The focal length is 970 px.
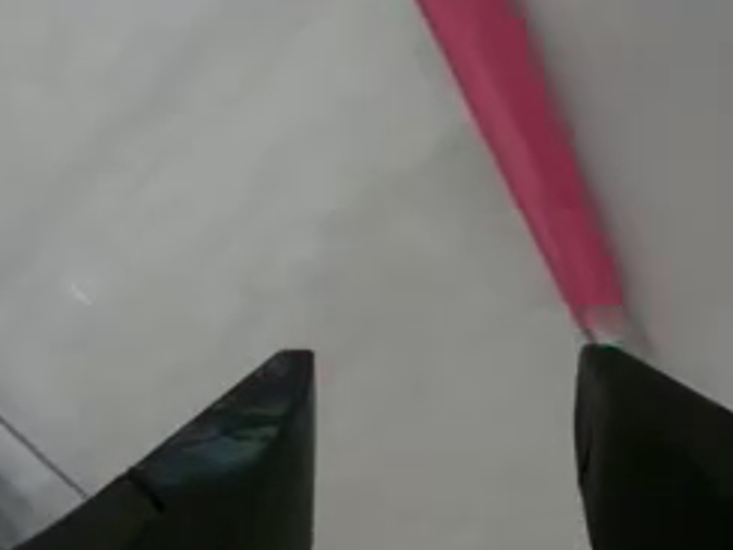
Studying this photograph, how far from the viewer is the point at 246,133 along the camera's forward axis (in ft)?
0.709

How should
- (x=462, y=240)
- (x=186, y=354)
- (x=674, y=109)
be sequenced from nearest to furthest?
(x=674, y=109) < (x=462, y=240) < (x=186, y=354)

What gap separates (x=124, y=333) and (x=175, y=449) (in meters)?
0.173

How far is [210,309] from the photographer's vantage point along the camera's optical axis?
237 mm

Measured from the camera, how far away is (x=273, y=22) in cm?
20.5

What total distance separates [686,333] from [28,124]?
0.521 feet

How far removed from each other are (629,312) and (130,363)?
0.410ft

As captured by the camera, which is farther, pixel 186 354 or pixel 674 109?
pixel 186 354

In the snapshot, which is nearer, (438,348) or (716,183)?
(716,183)

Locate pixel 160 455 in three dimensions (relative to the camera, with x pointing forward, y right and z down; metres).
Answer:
(0.079, -0.017, 0.015)

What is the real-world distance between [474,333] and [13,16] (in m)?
0.129

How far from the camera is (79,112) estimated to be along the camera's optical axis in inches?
8.86

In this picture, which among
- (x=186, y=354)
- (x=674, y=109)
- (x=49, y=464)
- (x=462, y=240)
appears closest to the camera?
(x=674, y=109)

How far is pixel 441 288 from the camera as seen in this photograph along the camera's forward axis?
8.60 inches

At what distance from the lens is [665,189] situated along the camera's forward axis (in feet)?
0.647

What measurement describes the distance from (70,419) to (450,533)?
10.5 centimetres

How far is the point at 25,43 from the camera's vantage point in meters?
0.222

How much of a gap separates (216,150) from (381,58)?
0.148 feet

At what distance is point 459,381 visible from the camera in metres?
0.226

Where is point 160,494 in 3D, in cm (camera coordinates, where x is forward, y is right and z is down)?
(7.1, -1.5, 1.6)

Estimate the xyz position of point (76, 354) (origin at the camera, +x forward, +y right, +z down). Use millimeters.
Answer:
(253, -76, 21)

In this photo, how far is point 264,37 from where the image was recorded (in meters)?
0.206
